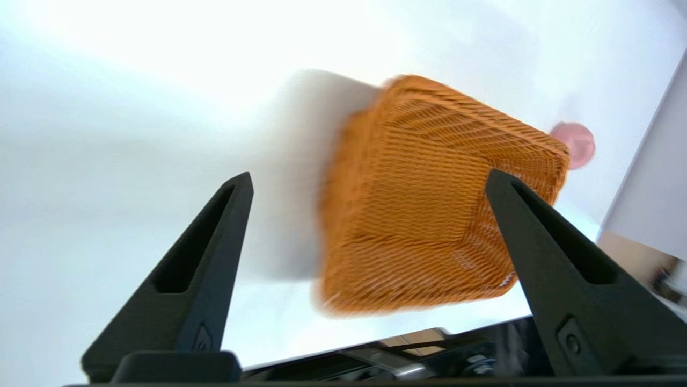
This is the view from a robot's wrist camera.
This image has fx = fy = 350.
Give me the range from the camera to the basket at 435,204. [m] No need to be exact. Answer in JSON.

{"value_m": 0.41}

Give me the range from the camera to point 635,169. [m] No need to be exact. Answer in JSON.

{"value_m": 0.68}

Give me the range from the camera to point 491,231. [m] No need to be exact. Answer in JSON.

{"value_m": 0.43}

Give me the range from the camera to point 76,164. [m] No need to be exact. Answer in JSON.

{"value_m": 0.23}

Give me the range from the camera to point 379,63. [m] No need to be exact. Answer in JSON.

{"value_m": 0.32}

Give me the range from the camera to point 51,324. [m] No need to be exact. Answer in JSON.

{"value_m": 0.26}

